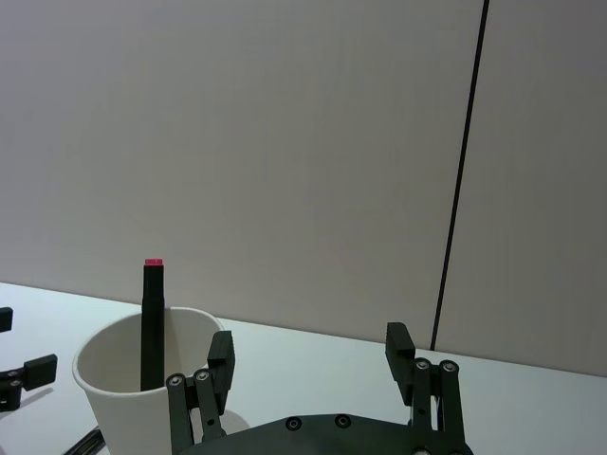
Please report the distance between the lens and the point at column 595, row 302. Report lengths in centimeters. 34.2 centimetres
What's the camera's distance to the point at column 366, row 239? Report lengths in centimeters. 38.1 centimetres
please estimate depth for the point at column 591, row 219
Report lengths in centimeters. 31.9 centimetres
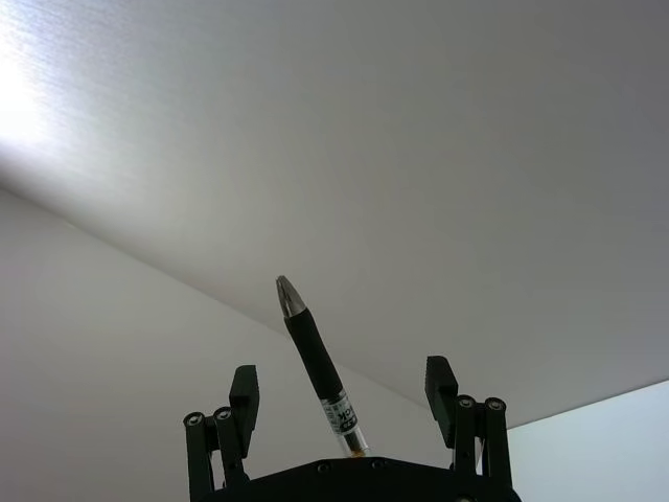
Please report the distance between the lens and the point at column 278, row 47. Report lengths in centimeters. 29.4 centimetres
What's the camera's distance to the point at column 101, row 395? Report lengths in centimeters. 94.2 centimetres
please estimate depth for the point at column 114, row 475
Report lengths in centimeters. 86.6 centimetres
